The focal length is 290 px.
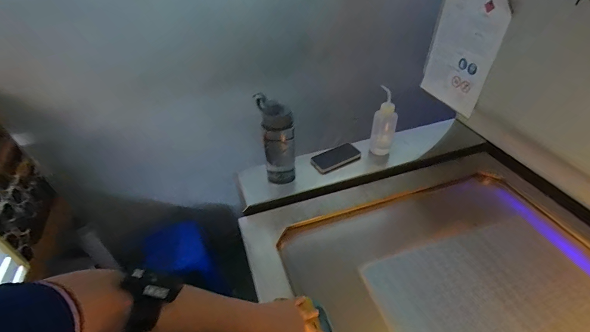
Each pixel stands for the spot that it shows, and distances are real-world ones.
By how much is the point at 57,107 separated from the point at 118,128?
0.246 meters

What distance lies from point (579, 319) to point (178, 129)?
4.950ft

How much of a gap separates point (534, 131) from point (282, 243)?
2.447ft

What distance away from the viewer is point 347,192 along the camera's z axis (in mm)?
885

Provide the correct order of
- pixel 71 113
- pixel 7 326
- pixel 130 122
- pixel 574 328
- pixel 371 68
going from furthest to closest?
pixel 371 68
pixel 130 122
pixel 71 113
pixel 574 328
pixel 7 326

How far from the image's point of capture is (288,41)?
3.933ft

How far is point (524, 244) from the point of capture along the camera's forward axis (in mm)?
735

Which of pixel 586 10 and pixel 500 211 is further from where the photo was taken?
pixel 500 211

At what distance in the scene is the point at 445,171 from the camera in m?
0.934

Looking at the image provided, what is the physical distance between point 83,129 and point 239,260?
942 millimetres

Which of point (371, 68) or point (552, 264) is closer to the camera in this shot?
point (552, 264)

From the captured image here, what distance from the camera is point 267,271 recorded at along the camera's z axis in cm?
76.8

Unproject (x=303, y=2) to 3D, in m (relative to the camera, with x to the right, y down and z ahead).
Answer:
(0.030, -0.602, 1.080)

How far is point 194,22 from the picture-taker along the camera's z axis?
0.690 m

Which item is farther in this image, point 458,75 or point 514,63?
point 458,75

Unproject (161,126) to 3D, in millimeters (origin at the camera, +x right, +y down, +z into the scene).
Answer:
(-626, -185, 1379)

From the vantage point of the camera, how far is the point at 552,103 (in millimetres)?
744

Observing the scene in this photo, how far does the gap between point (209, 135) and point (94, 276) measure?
121.7 cm

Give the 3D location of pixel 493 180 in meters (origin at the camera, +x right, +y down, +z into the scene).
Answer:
(0.631, 0.046, 0.932)

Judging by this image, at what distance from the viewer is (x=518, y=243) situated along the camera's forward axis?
0.739 m

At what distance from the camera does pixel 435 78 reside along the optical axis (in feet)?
2.848

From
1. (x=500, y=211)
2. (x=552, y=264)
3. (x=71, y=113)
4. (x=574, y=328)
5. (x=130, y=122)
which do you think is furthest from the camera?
(x=130, y=122)

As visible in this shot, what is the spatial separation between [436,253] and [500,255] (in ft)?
0.525
